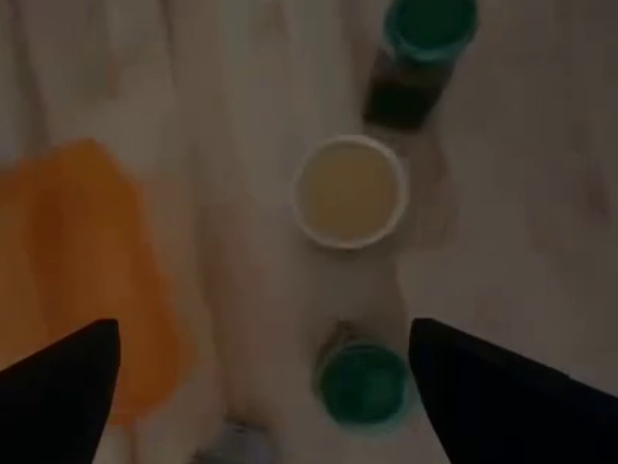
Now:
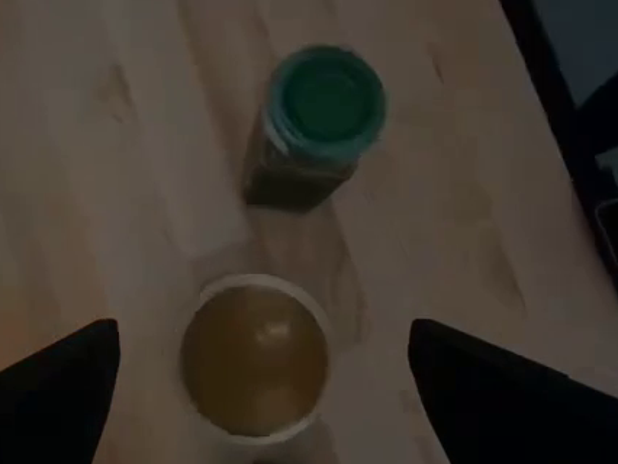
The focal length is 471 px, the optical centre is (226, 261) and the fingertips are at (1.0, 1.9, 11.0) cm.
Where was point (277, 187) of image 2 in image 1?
[389, 98]
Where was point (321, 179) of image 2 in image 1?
[423, 86]
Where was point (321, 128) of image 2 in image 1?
[423, 38]
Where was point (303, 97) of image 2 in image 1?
[414, 15]
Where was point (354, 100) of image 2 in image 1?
[454, 11]
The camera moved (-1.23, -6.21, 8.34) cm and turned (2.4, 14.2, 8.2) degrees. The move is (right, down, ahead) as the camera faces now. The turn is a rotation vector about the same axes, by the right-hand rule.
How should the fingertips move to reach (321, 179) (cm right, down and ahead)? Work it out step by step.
Same point in image 1: (423, 86)
Lens distortion: small
With the camera's turn undone = (423, 86) rotated by (-2.4, -14.2, -8.2) degrees = (272, 102)
Shift in y = 102 - 179 = -77 px
Pixels from centre = 102 - 261 = -159 px
Depth = (focal length · move down - pixels from centre · move ahead) / shift = (471 · (-6.21) - (-159) · 8.34) / (-77) = (-2924.91 - (-1326.06)) / (-77) = -1598.85 / (-77) = 20.8 cm
Right of the camera = (x - centre x) · depth / focal length = (321 - 226) · 20.8 / 471 = 4.2 cm
Down from the camera = (y - centre y) · depth / focal length = (179 - 261) · 20.8 / 471 = -3.6 cm
Offset = (right, down, depth) - fingertips = (4.2, -3.6, 20.8) - (1.0, 1.9, 11.0) = (3.2, -5.5, 9.8) cm
Between the fingers? no
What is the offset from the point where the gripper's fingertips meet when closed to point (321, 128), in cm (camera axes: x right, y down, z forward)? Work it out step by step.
Same point in image 1: (423, 38)
Lens distortion: small
With the camera's turn undone = (423, 38) rotated by (-2.4, -14.2, -8.2) degrees = (265, 58)
Shift in y = 58 - 128 = -70 px
Pixels from centre = 58 - 261 = -203 px
Depth = (focal length · move down - pixels from centre · move ahead) / shift = (471 · (-6.21) - (-203) · 8.34) / (-70) = (-2924.91 - (-1693.02)) / (-70) = -1231.89 / (-70) = 17.6 cm
Right of the camera = (x - centre x) · depth / focal length = (321 - 226) · 17.6 / 471 = 3.5 cm
Down from the camera = (y - centre y) · depth / focal length = (128 - 261) · 17.6 / 471 = -5.0 cm
Offset = (right, down, depth) - fingertips = (3.5, -5.0, 17.6) - (1.0, 1.9, 11.0) = (2.5, -6.9, 6.6) cm
Between the fingers? no
